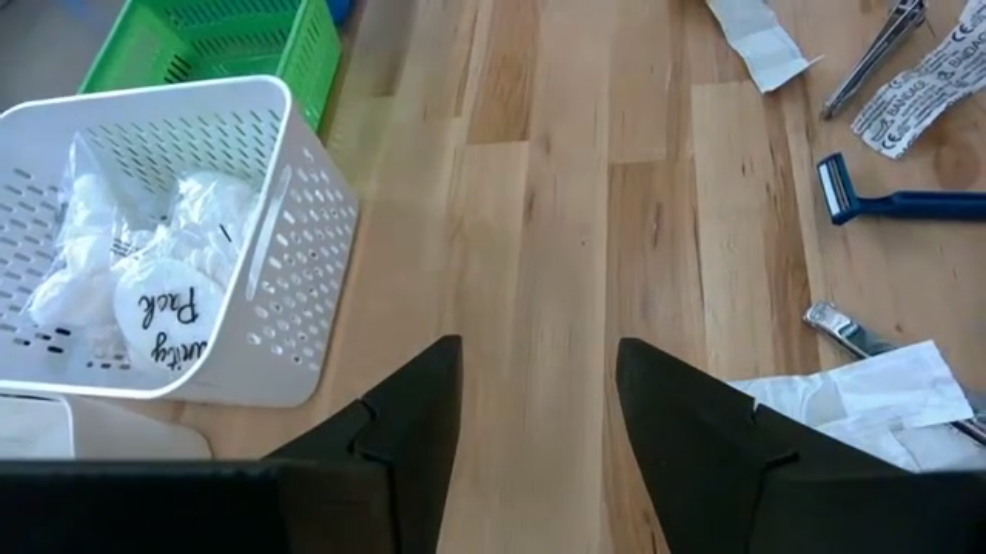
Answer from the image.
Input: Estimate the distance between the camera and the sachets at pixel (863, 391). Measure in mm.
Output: 188 mm
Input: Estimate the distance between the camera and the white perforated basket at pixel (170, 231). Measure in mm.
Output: 241 mm
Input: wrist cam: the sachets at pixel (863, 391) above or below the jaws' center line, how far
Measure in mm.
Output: Down by 48 mm
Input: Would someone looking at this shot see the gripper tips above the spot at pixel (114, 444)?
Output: Yes
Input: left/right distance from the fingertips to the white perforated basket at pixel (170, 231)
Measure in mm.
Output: Left by 170 mm
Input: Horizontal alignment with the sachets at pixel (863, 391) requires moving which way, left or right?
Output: Right
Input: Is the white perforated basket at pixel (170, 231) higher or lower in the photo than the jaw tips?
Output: Higher
